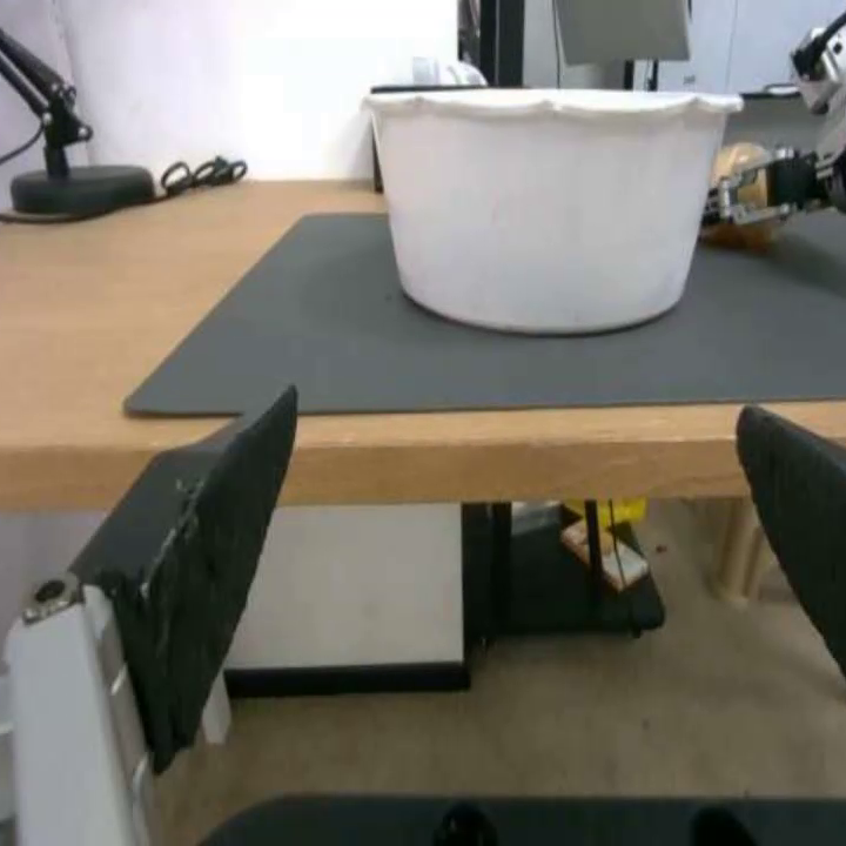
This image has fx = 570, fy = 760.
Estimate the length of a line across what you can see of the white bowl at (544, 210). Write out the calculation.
True span: about 18.7 cm
Opposite edges: (389, 209), (700, 213)
Span in the image = sqrt((700 - 389)^2 + (213 - 209)^2) = 311 px
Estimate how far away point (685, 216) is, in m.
0.335
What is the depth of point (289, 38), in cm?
80.2
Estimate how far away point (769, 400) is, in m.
0.288
